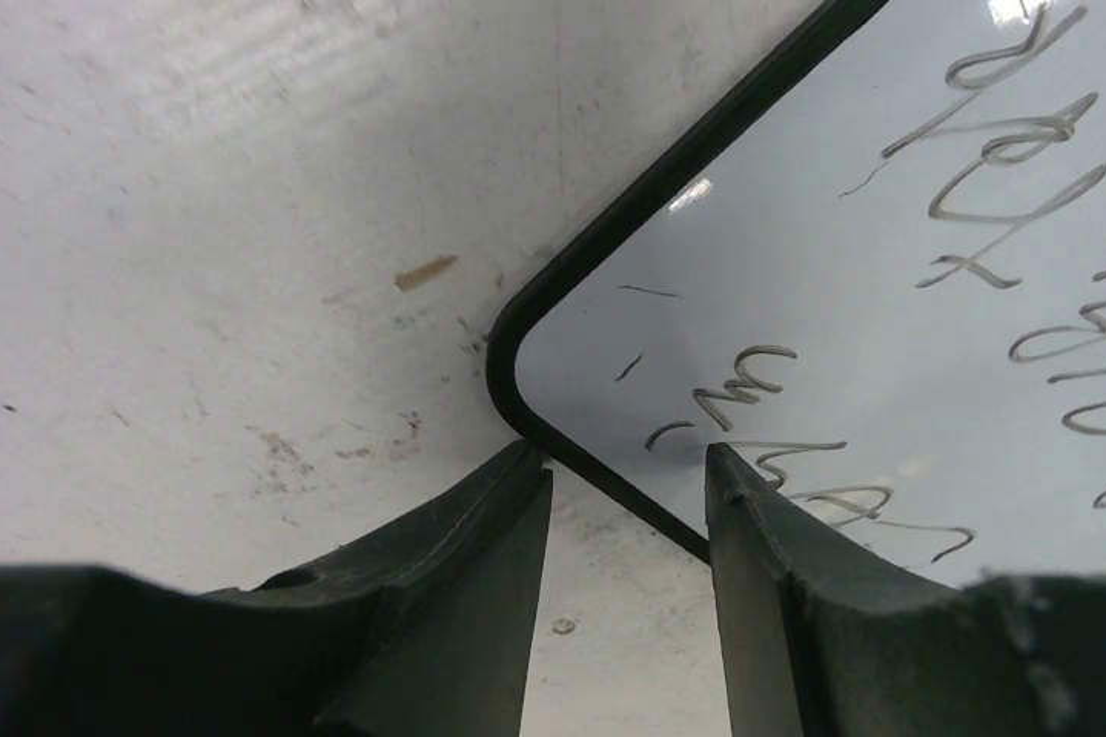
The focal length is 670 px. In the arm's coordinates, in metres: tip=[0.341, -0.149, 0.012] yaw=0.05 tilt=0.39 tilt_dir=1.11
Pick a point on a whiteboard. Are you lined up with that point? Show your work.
Whiteboard: pixel (953, 300)
Where the gripper would land: (618, 439)
Gap right in the picture ≈ 0.078 m
Gap up in the picture ≈ 0.029 m
Picture right, in the arm's axes = (cos(yaw), sin(yaw)) = (cos(0.05), sin(0.05)) = (0.999, 0.050)
Picture up, in the arm's axes = (-sin(yaw), cos(yaw)) = (-0.050, 0.999)
Move = gap right × picture right + gap up × picture up = 0.078 × (0.999, 0.050) + 0.029 × (-0.050, 0.999) = (0.076, 0.033) m
Target = tip + move = (0.341, -0.149) + (0.076, 0.033) = (0.417, -0.116) m
Distance to move = √(0.076² + 0.033²) = 0.083 m
Lined up (within 0.02 m)? 0.083 ≥ 0.02, so no
